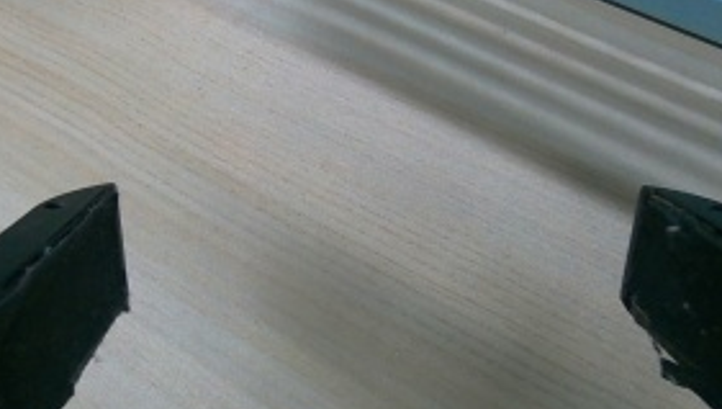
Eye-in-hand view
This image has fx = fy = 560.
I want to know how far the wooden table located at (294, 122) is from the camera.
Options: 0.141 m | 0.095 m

0.141 m

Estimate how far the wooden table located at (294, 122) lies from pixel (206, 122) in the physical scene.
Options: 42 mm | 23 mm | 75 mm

23 mm

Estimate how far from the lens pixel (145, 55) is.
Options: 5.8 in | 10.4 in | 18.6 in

5.8 in

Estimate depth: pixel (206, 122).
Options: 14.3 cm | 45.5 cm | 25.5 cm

14.3 cm

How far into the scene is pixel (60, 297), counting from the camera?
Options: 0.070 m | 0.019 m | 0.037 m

0.070 m

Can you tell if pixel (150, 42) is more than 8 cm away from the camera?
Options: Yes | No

Yes

